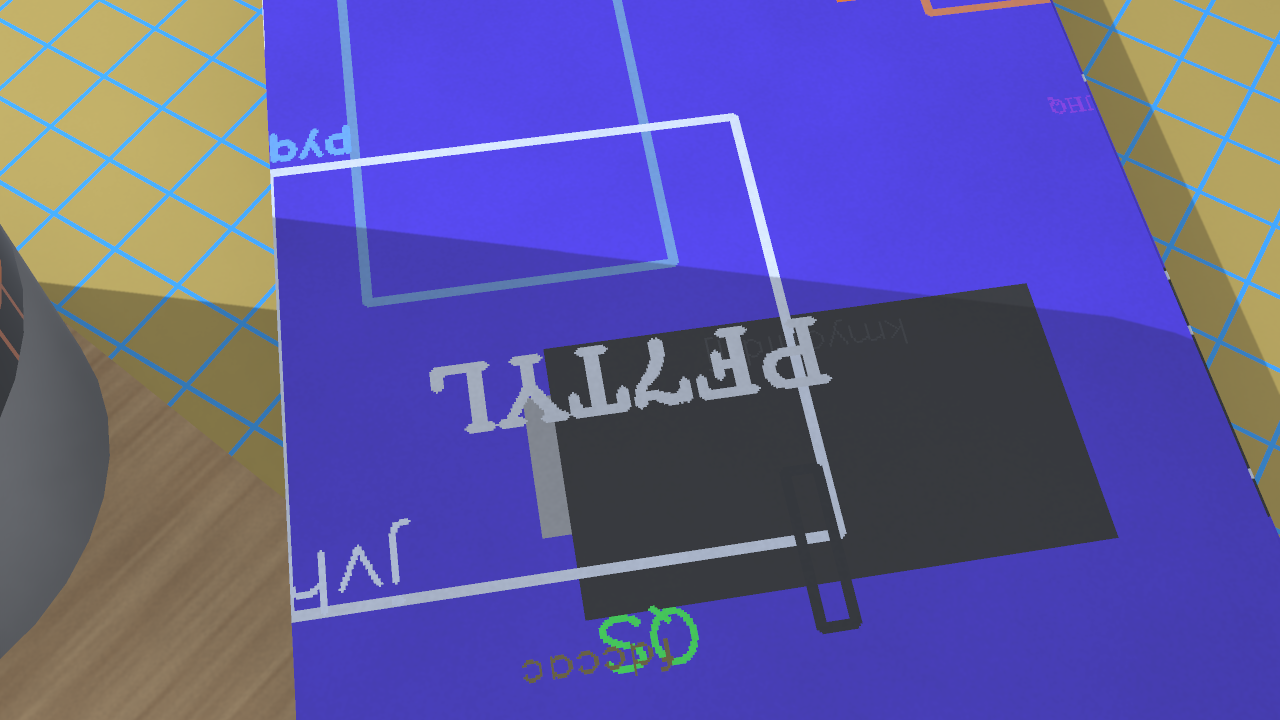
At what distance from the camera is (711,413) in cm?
20.9

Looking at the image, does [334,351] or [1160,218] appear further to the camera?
[1160,218]

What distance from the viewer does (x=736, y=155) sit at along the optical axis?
23.3 cm

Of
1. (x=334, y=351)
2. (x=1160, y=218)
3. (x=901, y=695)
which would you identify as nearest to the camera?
(x=901, y=695)

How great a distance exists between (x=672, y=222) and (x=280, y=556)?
8.3 centimetres

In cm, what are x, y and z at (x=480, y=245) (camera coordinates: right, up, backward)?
(-2.5, 1.8, -22.3)

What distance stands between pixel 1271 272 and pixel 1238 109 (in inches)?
1.52

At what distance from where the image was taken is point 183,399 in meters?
0.242

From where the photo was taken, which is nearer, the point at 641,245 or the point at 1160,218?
the point at 641,245

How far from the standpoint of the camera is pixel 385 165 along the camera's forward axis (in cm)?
23.1

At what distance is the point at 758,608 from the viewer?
0.194 metres

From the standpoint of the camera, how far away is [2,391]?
19.5 cm

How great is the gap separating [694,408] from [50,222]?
132 mm

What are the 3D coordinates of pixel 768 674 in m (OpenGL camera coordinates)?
(0.017, -0.042, -0.189)

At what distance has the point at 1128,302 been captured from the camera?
0.722 ft

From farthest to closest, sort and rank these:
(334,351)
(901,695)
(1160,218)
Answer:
(1160,218) > (334,351) > (901,695)

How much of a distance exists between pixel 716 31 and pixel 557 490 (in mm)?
92

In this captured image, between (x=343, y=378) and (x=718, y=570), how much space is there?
63 millimetres

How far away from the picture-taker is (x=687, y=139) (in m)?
0.235

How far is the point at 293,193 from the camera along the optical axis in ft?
0.748

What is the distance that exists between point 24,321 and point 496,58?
0.291 feet

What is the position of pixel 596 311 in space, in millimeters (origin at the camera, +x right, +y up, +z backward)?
(-7, 7, -218)

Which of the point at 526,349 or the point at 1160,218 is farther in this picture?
the point at 1160,218
